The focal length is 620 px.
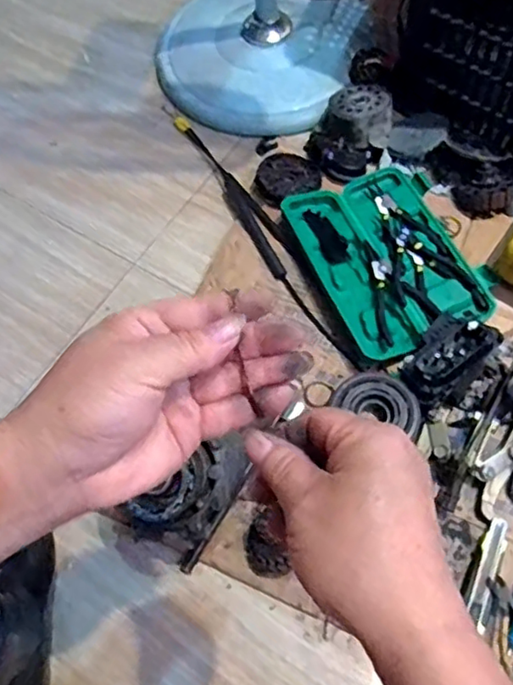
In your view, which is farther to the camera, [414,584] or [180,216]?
[180,216]

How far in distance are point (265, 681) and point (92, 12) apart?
1.216 meters

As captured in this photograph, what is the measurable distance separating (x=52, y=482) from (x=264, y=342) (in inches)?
4.71

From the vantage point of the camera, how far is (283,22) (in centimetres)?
108.6

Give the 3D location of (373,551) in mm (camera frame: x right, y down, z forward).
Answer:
(47, 83, 249)

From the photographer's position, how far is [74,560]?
2.529ft

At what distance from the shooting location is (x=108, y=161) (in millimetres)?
1077

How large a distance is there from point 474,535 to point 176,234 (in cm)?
61.3

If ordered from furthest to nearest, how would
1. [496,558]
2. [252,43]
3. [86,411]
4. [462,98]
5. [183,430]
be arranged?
[252,43] > [462,98] > [496,558] > [183,430] > [86,411]

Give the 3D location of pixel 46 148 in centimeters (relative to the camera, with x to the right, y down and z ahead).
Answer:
(-37.0, -34.1, 109.7)

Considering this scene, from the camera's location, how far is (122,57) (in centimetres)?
119.6

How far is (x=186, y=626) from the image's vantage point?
28.99 inches

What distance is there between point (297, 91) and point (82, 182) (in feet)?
1.303

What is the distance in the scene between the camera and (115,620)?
2.434 ft

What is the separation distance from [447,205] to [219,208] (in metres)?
0.358

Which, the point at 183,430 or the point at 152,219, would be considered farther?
the point at 152,219

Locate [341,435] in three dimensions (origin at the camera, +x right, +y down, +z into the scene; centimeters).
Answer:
(4.0, 4.3, 29.1)

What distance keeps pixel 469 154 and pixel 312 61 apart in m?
0.332

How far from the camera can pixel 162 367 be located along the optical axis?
289 millimetres

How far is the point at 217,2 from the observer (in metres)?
1.187

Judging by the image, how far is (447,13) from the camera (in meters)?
0.883

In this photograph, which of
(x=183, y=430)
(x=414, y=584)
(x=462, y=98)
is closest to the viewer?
(x=414, y=584)

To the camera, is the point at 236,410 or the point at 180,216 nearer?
the point at 236,410
